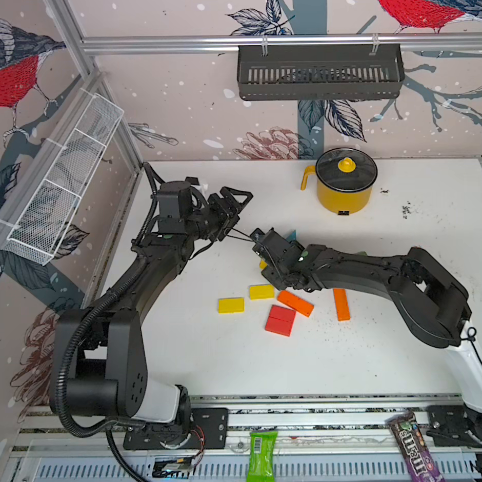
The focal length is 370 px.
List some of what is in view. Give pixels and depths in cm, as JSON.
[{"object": "leftmost yellow block", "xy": [231, 305], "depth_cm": 92.0}, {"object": "red square block", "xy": [280, 320], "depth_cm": 90.7}, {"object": "purple m&m candy packet", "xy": [427, 480], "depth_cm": 68.2}, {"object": "green snack packet", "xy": [262, 444], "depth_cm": 71.6}, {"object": "black wire shelf basket", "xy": [294, 72], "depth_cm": 107.5}, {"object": "yellow pot with lid", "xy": [344, 179], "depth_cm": 104.4}]
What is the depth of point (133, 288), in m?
0.516
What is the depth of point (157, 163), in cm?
125.8
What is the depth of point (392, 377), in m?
0.815
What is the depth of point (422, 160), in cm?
126.2
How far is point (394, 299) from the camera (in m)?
0.538
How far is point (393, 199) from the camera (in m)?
1.128
